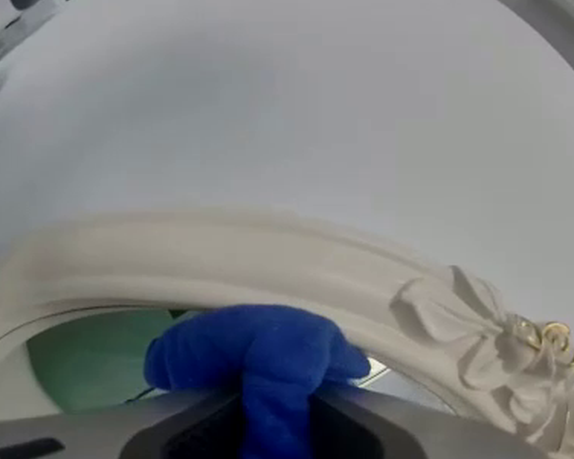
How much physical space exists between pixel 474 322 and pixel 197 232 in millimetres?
127

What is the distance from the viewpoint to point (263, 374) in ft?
0.249

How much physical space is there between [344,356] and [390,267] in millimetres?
43

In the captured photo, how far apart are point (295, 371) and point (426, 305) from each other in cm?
5.9

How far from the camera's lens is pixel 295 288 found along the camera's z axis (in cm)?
8.7

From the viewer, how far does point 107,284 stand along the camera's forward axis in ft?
0.286

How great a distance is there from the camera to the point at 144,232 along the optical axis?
9.8 centimetres

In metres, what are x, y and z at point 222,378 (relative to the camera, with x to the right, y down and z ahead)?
(-0.028, 0.063, 0.083)

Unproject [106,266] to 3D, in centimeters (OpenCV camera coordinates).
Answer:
(-8.4, 1.5, 8.8)

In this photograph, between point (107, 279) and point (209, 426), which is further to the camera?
point (107, 279)

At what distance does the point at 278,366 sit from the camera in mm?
76

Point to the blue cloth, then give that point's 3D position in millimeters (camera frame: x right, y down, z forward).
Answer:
(251, 351), at (-14, 47, 81)

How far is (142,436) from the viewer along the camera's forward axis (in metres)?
0.041

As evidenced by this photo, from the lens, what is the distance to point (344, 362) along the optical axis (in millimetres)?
88

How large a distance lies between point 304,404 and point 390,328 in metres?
0.045

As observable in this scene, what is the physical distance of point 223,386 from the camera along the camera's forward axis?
0.260 ft

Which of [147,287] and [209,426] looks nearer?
[209,426]

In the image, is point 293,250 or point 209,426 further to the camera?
point 293,250
